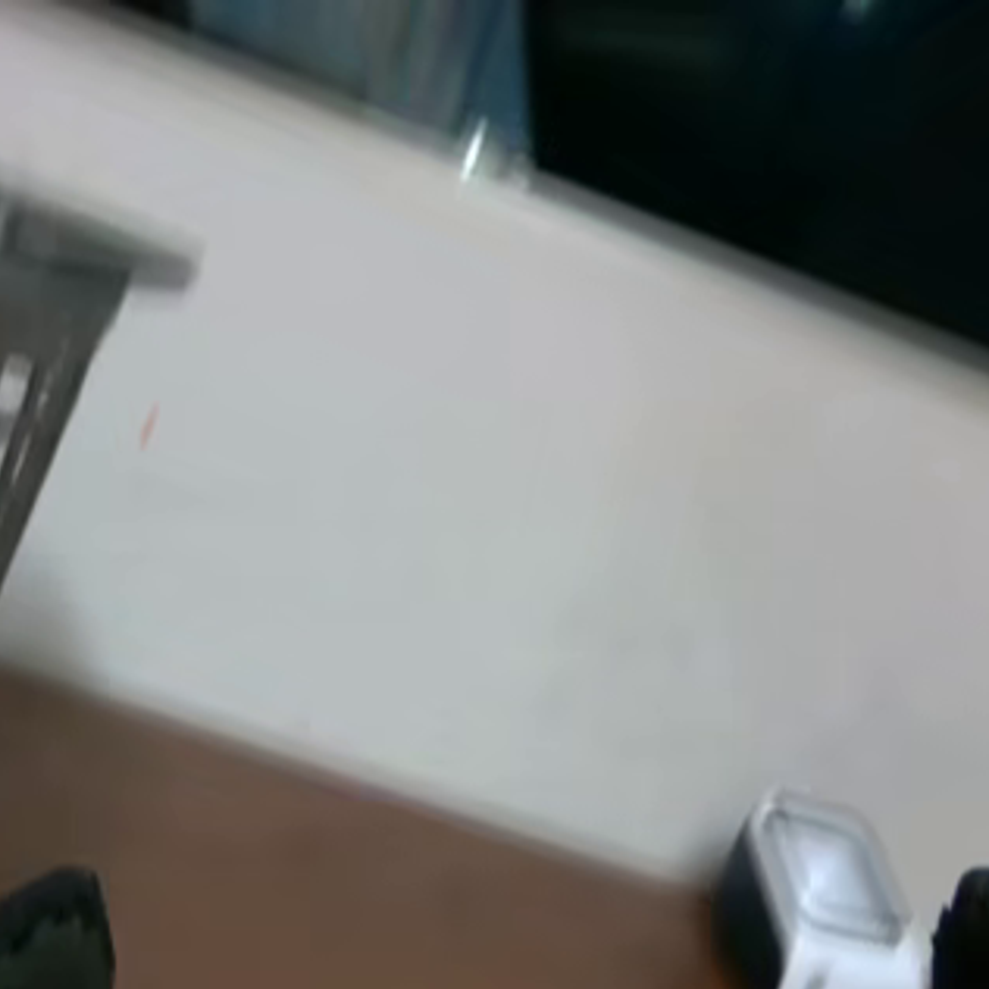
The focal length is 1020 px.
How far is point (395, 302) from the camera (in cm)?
58.7
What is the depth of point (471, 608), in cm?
63.0
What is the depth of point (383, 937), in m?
0.50
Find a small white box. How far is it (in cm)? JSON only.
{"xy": [818, 940], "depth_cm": 53.1}
